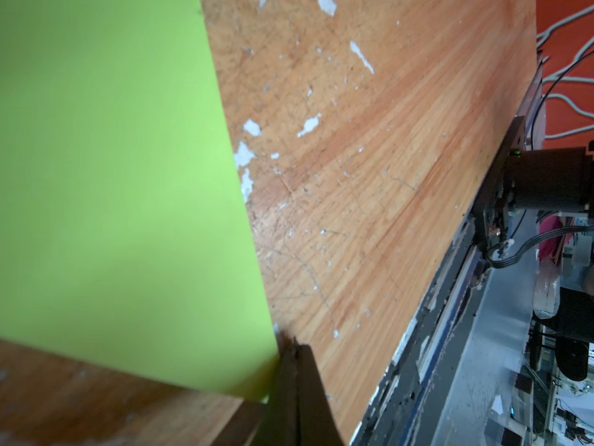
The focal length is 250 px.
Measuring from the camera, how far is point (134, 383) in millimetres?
63

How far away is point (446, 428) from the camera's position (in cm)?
23.2

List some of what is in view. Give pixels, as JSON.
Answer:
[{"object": "paper", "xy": [90, 173]}]

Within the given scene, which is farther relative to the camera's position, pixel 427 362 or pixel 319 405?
pixel 427 362

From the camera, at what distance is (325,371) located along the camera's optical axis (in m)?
0.112

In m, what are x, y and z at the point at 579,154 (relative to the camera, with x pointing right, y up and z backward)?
(0.274, 0.062, -0.242)

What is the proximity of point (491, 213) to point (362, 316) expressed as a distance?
0.206 m

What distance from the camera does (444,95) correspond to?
170 mm

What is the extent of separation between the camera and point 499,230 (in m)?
0.256

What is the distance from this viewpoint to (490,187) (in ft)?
0.802

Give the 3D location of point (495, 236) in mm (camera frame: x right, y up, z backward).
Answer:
(200, -12, -254)

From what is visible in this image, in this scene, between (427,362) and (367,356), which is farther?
(427,362)

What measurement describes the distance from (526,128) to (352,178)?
1.333ft

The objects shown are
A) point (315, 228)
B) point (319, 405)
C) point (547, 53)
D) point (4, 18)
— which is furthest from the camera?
point (547, 53)

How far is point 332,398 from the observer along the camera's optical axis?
0.383ft

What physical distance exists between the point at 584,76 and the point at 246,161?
630mm

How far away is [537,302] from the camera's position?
1.995 feet

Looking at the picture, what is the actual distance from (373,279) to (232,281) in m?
0.081
